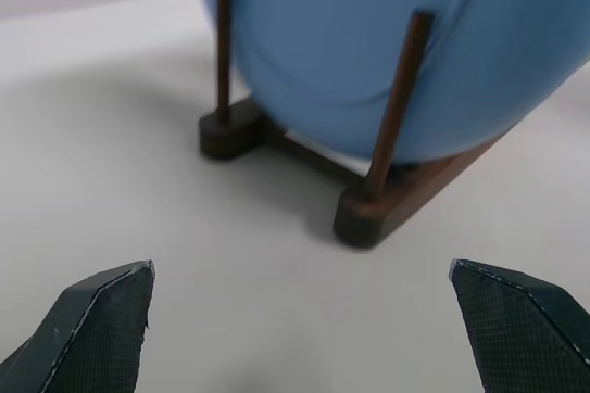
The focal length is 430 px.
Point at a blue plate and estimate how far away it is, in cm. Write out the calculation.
Position in the image: (319, 38)
Edges: (239, 68), (575, 68)
Apparent size = 575 − 239 = 336 px
True size ≈ 14.2 cm
Depth = focal length × true size / apparent size = 430 × 14.2 / 336 = 18.2 cm
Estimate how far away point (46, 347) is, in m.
0.06
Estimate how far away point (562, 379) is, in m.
0.07
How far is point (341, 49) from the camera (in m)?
0.17
